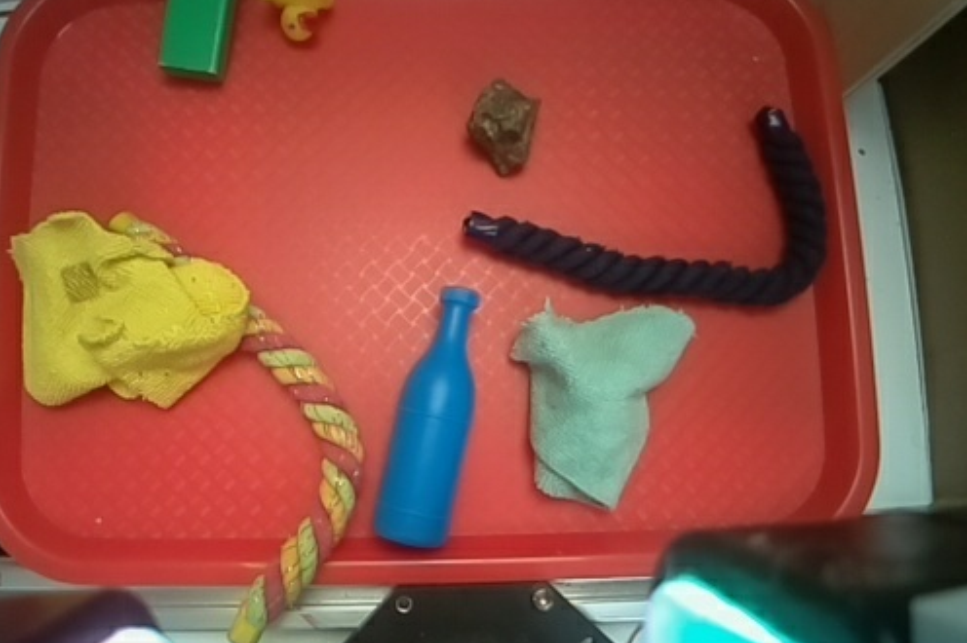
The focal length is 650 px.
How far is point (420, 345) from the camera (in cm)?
30.5
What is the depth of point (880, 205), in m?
0.318
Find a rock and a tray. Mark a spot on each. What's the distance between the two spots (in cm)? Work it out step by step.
Rock: at (505, 125), depth ≈ 30.0 cm
Tray: at (357, 141), depth ≈ 31.4 cm
Difference in the image plane ≈ 7.1 cm
Depth difference = 31.4 - 30.0 = 1.4 cm
Distance = √(difference in the image plane² + depth difference²) = √(7.1² + 1.4²) = 7.2 cm
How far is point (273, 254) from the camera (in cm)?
30.8
